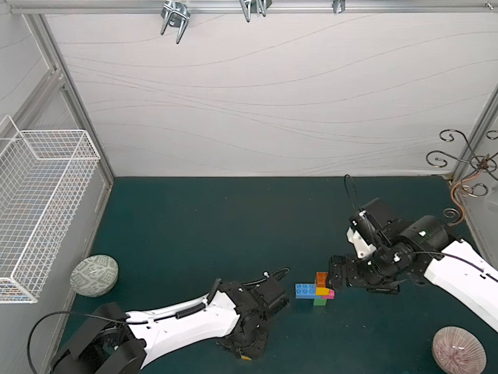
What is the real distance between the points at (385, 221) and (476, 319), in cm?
18.8
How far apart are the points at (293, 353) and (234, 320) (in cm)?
34.2
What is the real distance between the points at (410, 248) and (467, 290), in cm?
8.9
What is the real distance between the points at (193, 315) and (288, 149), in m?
0.78
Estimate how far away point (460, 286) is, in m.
0.49
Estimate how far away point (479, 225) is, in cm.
116.5
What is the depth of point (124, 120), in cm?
109.7
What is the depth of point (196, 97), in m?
1.04
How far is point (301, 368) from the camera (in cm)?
84.3
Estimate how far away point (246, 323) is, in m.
0.61
